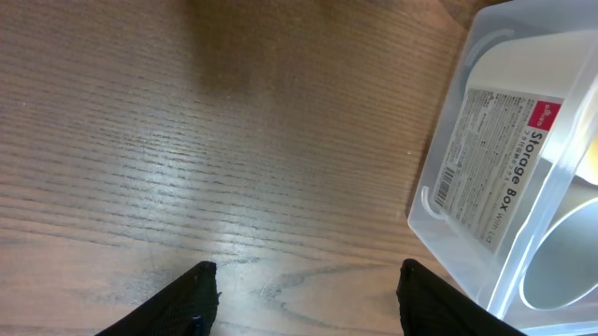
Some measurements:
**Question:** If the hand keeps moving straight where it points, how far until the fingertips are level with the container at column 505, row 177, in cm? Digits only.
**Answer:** 6.1

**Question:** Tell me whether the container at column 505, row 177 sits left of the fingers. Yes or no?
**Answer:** no

